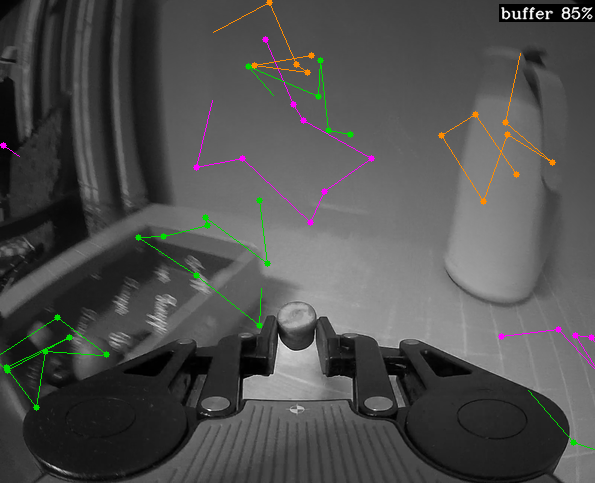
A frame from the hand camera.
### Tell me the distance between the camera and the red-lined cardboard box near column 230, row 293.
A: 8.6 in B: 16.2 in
A

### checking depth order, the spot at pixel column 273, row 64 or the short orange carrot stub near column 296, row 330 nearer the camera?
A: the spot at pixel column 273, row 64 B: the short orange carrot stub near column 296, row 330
B

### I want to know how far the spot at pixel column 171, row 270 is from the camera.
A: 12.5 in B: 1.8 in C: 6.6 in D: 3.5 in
A

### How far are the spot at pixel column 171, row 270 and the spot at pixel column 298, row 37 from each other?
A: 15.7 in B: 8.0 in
A

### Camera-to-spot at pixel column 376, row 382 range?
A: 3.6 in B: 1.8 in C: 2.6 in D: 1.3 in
C

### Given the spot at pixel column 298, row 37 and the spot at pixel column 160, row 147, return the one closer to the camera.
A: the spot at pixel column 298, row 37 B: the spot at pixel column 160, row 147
A

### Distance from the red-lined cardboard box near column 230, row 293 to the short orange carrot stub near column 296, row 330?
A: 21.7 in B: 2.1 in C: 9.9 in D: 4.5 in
D

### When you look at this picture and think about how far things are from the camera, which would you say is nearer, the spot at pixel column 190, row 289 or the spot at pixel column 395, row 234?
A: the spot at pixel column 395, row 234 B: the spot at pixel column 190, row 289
B

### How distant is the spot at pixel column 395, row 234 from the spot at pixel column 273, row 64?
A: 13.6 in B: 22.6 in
A

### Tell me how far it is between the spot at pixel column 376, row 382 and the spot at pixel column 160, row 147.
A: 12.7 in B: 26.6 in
B

